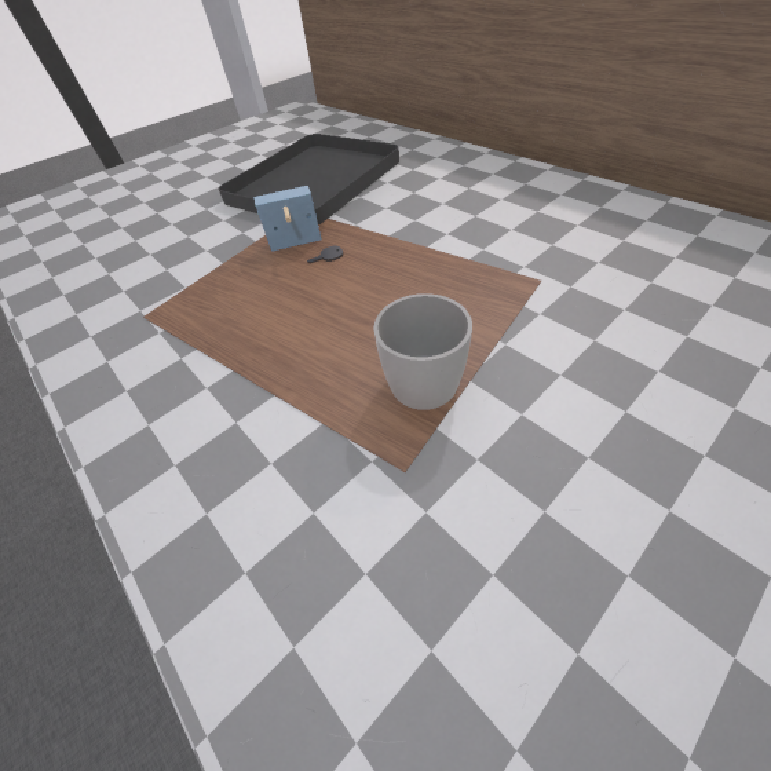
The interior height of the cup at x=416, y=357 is 6.4 centimetres.
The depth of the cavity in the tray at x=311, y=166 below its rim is 2.0 centimetres.
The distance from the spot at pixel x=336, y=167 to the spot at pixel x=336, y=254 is 27.1 centimetres.
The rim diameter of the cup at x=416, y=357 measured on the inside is 6.8 centimetres.
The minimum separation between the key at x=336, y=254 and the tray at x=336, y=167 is 6.8 centimetres.
